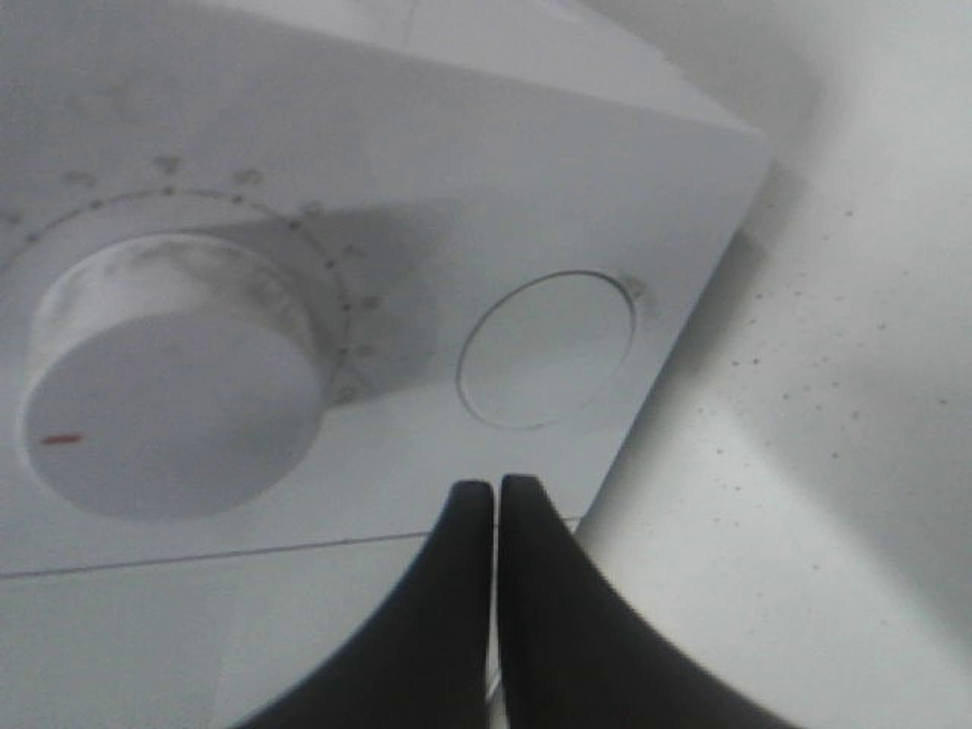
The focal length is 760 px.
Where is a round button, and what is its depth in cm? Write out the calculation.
Pixel: (541, 356)
Edges: (461, 396), (628, 306)
Span in the image = sqrt((628 - 461)^2 + (396 - 306)^2) = 190 px
True span: about 3.2 cm
Distance from the camera = focal length * true span / span in the image = 760 * 3.2 / 190 = 12.8 cm
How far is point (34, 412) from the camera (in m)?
0.090
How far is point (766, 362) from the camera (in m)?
0.144
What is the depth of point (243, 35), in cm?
8.7
